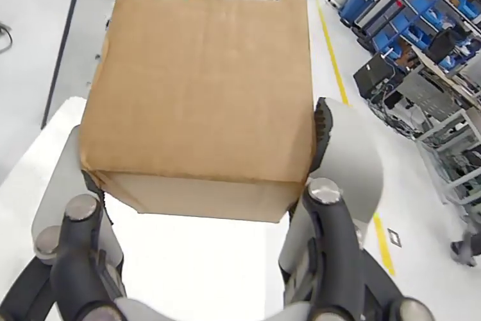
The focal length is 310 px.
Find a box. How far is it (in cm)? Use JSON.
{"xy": [199, 117], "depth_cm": 10.7}
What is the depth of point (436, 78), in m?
3.365
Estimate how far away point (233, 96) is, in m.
0.111
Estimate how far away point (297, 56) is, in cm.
11.7
